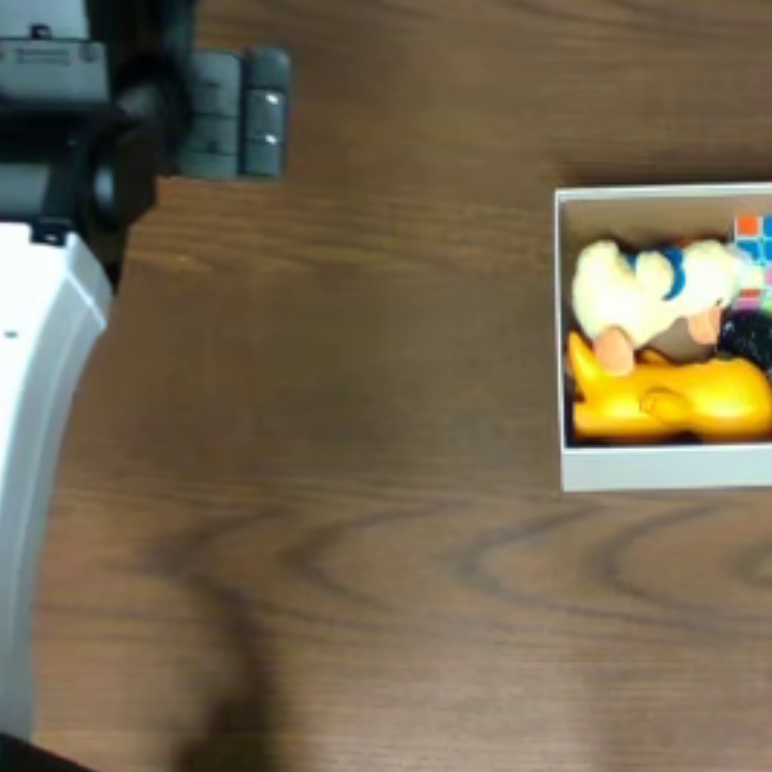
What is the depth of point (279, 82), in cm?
68.5
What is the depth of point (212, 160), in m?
0.672
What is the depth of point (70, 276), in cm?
47.7
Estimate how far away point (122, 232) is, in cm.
53.1
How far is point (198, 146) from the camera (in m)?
0.669
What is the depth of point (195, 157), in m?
0.671
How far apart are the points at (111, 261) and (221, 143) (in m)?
0.167
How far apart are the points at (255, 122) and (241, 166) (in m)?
0.025
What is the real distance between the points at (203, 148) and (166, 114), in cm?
6.2
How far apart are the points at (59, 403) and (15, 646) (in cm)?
9.1
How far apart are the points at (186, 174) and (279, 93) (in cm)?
6.3
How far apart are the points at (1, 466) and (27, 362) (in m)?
0.039
